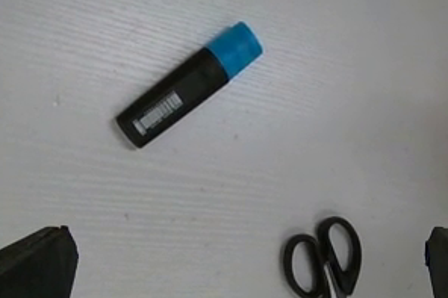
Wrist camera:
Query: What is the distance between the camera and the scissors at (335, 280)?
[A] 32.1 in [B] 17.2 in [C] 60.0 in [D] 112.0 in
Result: B
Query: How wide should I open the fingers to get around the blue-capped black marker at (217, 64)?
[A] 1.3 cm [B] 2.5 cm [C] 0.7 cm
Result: B
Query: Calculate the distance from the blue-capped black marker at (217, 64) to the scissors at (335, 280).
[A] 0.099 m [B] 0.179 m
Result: B
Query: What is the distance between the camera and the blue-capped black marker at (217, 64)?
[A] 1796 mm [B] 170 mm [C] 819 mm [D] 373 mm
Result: D
